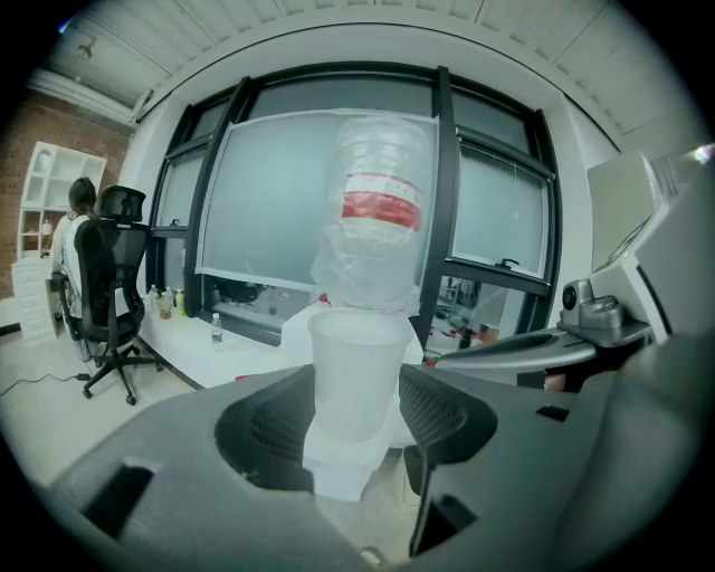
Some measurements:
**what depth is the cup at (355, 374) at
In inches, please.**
About 3.2 inches

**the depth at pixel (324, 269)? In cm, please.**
About 36.5 centimeters

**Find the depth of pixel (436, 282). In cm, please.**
About 80.7 centimeters

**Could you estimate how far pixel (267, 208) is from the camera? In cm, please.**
About 93.6 centimeters

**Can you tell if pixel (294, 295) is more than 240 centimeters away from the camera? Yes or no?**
No

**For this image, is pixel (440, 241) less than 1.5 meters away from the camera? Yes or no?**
Yes

